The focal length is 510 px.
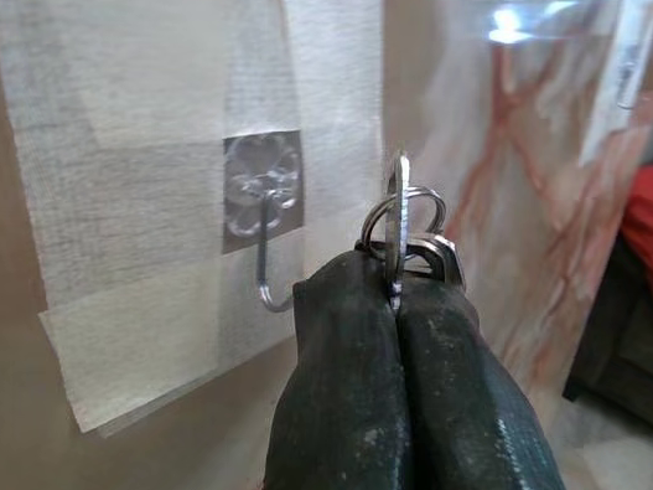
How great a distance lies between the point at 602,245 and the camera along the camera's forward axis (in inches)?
16.99

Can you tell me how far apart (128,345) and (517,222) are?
0.198 m

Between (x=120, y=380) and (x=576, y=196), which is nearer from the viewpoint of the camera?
(x=120, y=380)

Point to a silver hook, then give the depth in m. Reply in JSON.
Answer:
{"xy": [263, 259], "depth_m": 0.117}

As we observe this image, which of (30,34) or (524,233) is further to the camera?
(524,233)

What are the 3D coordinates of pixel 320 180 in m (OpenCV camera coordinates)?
(-0.001, -0.016, 0.123)

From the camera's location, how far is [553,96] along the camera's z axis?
8.68 inches

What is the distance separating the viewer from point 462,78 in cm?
15.8

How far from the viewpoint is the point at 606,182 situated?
1.180 ft

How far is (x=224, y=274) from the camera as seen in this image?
0.362 ft

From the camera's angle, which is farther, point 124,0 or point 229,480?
point 229,480

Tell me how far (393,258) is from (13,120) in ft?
0.211

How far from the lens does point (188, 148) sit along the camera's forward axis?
0.309 feet

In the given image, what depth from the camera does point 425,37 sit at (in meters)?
0.135

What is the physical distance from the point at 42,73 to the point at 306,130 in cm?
5.4

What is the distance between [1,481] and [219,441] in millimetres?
50

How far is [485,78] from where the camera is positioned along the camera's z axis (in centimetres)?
16.9

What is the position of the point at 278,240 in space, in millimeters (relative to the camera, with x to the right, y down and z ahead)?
(-11, -1, 119)

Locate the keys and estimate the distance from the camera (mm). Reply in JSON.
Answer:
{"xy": [403, 227], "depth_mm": 97}
